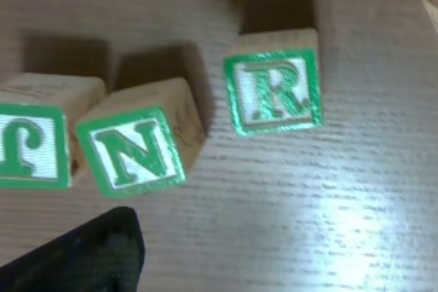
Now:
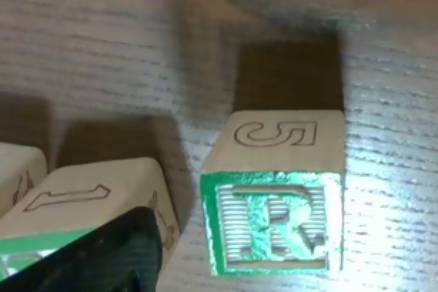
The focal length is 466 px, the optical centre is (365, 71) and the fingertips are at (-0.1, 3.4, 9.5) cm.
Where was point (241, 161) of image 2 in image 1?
[249, 49]
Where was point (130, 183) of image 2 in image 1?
[169, 89]
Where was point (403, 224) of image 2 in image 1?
[366, 104]
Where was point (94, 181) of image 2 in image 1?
[145, 91]
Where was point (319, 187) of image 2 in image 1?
[302, 61]
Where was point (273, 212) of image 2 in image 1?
[272, 84]
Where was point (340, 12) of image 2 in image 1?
out of view
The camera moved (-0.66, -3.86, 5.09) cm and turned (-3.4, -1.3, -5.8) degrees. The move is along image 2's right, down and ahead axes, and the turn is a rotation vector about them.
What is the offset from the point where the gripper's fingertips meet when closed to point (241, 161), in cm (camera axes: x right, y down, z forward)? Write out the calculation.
Same point in image 1: (249, 49)
Lens distortion: small
With the camera's turn undone = (249, 49) rotated by (3.4, 1.3, 5.8) degrees = (264, 10)
Disparity in y = 10 − 161 = -151 px
Pixels from centre = 10 − 71 = -61 px
Depth = (focal length × move down − pixels from centre × move ahead) / disparity = (466 × (-3.86) − (-61) × 5.09) / (-151) = (-1798.76 − (-310.49)) / (-151) = -1488.27 / (-151) = 9.9 cm
Right of the camera = (x − centre x) × depth / focal length = (241 − 365) × 9.9 / 466 = -2.6 cm
Down from the camera = (y − centre y) × depth / focal length = (161 − 71) × 9.9 / 466 = 1.9 cm
Offset = (right, down, depth) − fingertips = (-2.6, 1.9, 9.9) − (-0.1, 3.4, 9.5) = (-2.5, -1.5, 0.4) cm
Between the fingers? maybe
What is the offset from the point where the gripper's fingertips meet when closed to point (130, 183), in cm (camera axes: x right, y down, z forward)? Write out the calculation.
Same point in image 1: (169, 89)
Lens distortion: small
With the camera's turn undone = (169, 89) rotated by (3.4, 1.3, 5.8) degrees = (182, 42)
Disparity in y = 42 − 183 = -141 px
Pixels from centre = 42 − 71 = -29 px
Depth = (focal length × move down − pixels from centre × move ahead) / disparity = (466 × (-3.86) − (-29) × 5.09) / (-141) = (-1798.76 − (-147.61)) / (-141) = -1651.15 / (-141) = 11.7 cm
Right of the camera = (x − centre x) × depth / focal length = (130 − 365) × 11.7 / 466 = -5.9 cm
Down from the camera = (y − centre y) × depth / focal length = (183 − 71) × 11.7 / 466 = 2.8 cm
Offset = (right, down, depth) − fingertips = (-5.9, 2.8, 11.7) − (-0.1, 3.4, 9.5) = (-5.8, -0.6, 2.2) cm
Between the fingers? no
